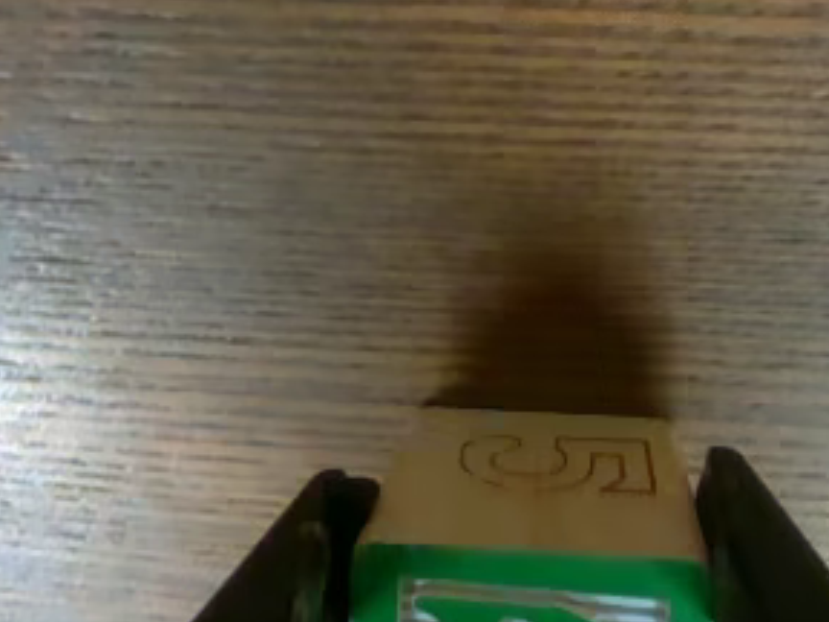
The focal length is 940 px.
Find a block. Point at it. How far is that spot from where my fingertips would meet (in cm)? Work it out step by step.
Where the fingertips would meet: pixel (494, 521), depth: about 9.5 cm
Block: pixel (525, 565), depth: about 7.6 cm
Forward = object depth - fingertip depth = 7.6 - 9.5 = -1.9 cm
Right of the fingertips: about 0.3 cm
Down from the fingertips: about -0.3 cm
Straight-line distance = sqrt(forward^2 + right^2 + down^2) = sqrt((-1.9)^2 + 0.3^2 + (-0.3)^2) = 1.9 cm
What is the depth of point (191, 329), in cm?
10.9
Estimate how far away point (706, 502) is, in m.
0.086
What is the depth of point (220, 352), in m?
0.110
